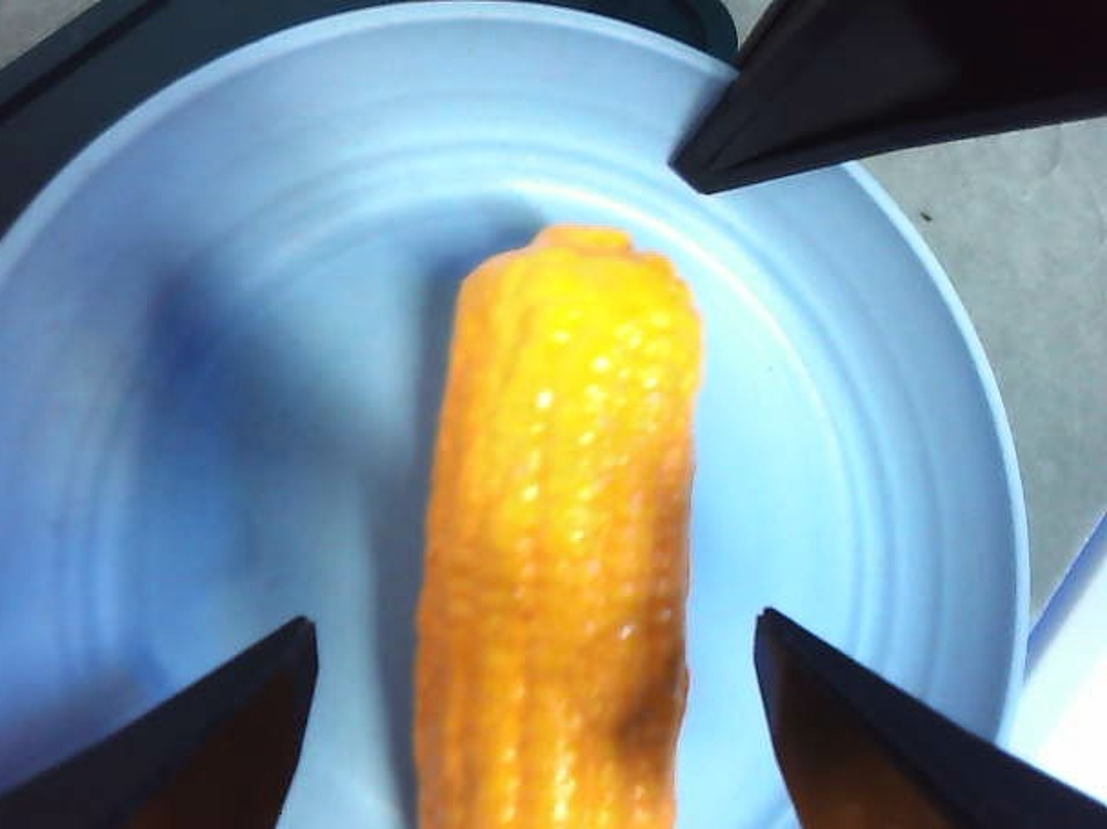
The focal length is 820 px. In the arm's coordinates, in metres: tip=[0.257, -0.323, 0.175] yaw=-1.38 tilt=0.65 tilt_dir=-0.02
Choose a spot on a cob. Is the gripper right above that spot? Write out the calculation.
Cob: at (553, 584)
Spot straight below the gripper: (521, 641)
Error right in the image ≈ 0.005 m
Error up in the image ≈ 0.010 m
Image right, in the arm's axes = (cos(yaw), sin(yaw)) = (cos(-1.38), sin(-1.38)) = (0.190, -0.982)
Image up, in the arm's axes = (-sin(yaw), cos(yaw)) = (0.982, 0.190)
Move = error right × image right + error up × image up = 0.005 × (0.190, -0.982) + 0.010 × (0.982, 0.190) = (0.011, -0.003) m
Goal = tip + move = (0.257, -0.323) + (0.011, -0.003) = (0.268, -0.326) m
Length of the move = √(0.011² + (-0.003)²) = 0.011 m
Lined up (within 0.02 m)? 0.011 < 0.02, so yes
